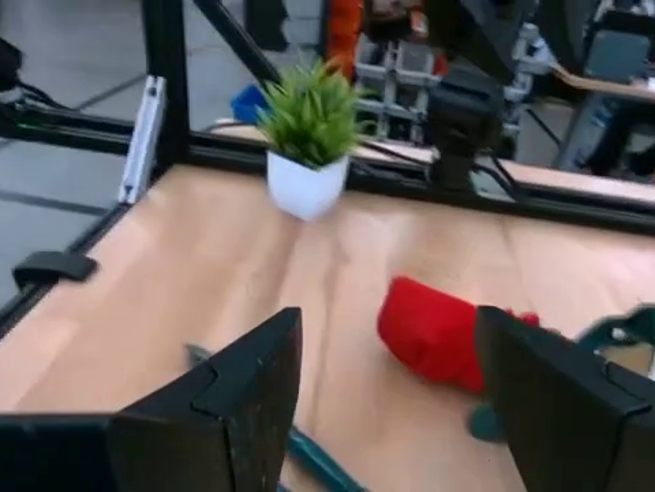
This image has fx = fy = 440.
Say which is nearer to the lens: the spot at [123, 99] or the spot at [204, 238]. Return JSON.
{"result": "spot at [204, 238]"}

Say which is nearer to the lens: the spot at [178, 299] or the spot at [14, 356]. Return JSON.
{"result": "spot at [14, 356]"}

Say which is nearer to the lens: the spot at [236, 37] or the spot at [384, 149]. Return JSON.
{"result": "spot at [236, 37]"}

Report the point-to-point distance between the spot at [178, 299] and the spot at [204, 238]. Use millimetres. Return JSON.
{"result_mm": 93}

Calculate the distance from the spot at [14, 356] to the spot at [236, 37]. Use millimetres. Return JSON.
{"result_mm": 372}

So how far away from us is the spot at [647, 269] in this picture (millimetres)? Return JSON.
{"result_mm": 491}

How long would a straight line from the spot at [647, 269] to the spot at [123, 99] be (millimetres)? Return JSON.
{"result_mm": 3037}

